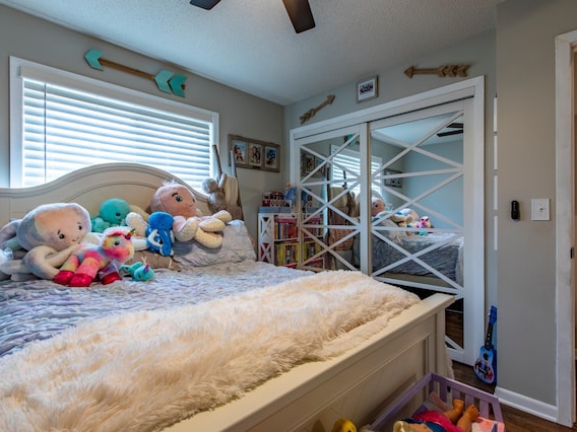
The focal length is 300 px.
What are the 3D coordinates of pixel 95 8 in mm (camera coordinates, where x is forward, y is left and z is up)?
(1945, 1223, 1322)

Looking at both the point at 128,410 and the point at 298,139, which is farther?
the point at 298,139

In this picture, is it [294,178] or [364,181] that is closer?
[364,181]

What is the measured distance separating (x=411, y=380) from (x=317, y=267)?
2.11 m

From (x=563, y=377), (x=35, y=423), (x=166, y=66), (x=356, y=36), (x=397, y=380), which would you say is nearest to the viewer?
(x=35, y=423)

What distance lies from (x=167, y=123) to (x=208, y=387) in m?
2.60

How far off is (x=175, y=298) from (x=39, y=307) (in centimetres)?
49

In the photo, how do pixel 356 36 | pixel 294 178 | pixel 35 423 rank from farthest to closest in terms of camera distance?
pixel 294 178 > pixel 356 36 > pixel 35 423

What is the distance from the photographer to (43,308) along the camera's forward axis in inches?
45.9

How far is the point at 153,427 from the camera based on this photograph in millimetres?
523

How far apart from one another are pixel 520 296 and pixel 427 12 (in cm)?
186

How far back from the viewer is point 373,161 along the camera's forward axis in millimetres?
2824

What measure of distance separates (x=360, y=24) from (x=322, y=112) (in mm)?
1161

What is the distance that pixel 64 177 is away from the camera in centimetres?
209

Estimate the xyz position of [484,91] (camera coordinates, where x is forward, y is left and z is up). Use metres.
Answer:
(2.13, -1.40, 0.89)

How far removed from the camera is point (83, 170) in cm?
217

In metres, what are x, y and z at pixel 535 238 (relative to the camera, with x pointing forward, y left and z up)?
(1.67, -1.39, -0.13)

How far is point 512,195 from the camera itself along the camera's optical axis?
1.75 m

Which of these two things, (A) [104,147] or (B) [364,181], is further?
(B) [364,181]

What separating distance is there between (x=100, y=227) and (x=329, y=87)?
2431mm

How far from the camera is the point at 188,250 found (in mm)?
2158

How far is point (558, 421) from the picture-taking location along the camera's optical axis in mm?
1589

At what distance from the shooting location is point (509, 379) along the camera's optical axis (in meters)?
1.77
